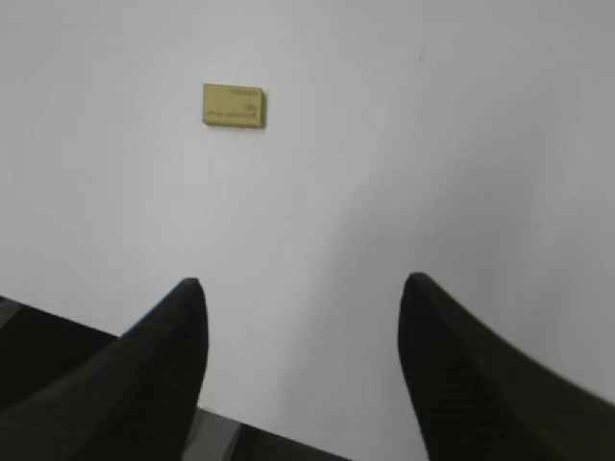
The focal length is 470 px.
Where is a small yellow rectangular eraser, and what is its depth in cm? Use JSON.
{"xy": [229, 106], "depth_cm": 25.3}
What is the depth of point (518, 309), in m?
0.268
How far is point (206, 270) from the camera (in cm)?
26.9
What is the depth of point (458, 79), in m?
0.262
